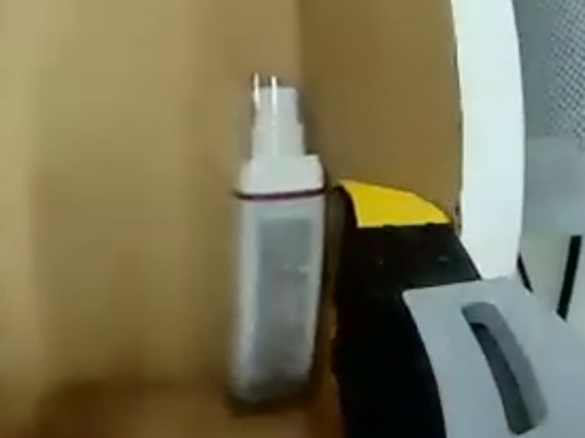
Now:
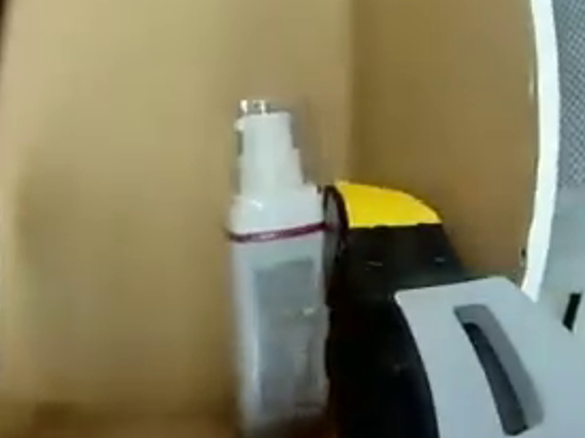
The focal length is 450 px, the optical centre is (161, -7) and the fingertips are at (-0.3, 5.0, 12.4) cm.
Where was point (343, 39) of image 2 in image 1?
[292, 25]
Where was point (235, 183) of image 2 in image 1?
[246, 150]
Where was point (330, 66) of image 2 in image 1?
[284, 51]
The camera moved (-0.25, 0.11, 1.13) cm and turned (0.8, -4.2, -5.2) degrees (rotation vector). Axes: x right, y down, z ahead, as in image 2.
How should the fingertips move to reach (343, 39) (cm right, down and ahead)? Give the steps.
Same point in image 1: (292, 25)
Lens distortion: too large to triangulate
Depth: about 15.5 cm
Right of the camera: about 6.7 cm
Down from the camera: about 1.7 cm
From the fingertips = (right, down, depth) - fingertips = (6.7, 1.7, 15.5) - (-0.3, 5.0, 12.4) = (7.0, -3.3, 3.1) cm
Would closing now pinch that exact spot? no
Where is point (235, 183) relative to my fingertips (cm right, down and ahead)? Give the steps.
Same point in image 1: (246, 150)
Lens distortion: too large to triangulate
Depth: about 13.6 cm
Right of the camera: about 2.4 cm
Down from the camera: about 6.2 cm
From the fingertips = (right, down, depth) - fingertips = (2.4, 6.2, 13.6) - (-0.3, 5.0, 12.4) = (2.7, 1.2, 1.2) cm
Would closing now pinch that exact spot? maybe
